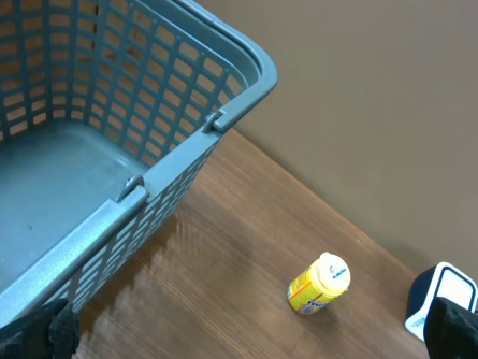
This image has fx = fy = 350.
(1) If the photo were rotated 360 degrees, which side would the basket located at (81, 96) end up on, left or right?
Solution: left
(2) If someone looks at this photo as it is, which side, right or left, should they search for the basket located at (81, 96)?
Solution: left
